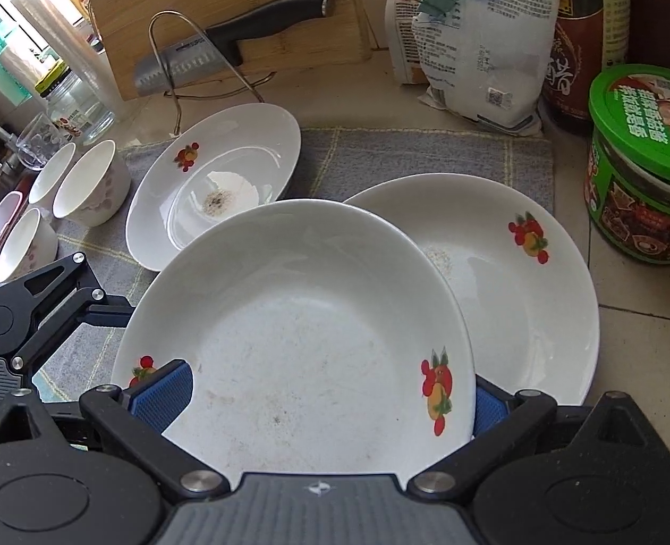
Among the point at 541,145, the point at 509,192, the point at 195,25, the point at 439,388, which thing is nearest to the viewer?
the point at 439,388

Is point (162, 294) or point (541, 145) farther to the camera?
point (541, 145)

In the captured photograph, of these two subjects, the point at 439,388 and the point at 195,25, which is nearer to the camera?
the point at 439,388

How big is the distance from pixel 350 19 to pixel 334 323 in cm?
23.9

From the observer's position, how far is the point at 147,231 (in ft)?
1.095

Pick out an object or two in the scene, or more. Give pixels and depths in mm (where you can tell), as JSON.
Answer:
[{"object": "smaller stained plate", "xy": [216, 176], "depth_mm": 353}, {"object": "knife", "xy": [231, 40], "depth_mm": 305}, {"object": "green-lidded jar", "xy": [668, 166]}, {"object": "dark sauce bottle", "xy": [593, 17], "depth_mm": 157}]

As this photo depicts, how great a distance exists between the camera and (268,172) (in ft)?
1.059

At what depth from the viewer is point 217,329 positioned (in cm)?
18.2

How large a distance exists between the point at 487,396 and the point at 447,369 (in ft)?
0.066

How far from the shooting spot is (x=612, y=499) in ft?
0.141

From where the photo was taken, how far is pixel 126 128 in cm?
52.6

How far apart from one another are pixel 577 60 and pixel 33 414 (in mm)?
305

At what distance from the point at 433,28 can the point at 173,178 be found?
0.918 feet

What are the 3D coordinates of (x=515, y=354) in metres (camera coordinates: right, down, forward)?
(0.096, 0.043, 0.191)

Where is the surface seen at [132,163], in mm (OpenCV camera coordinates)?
(-261, -142, 448)

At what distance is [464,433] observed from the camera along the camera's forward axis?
0.339 ft

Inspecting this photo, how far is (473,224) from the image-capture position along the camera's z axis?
0.744 feet

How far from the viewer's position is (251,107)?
34.4 centimetres
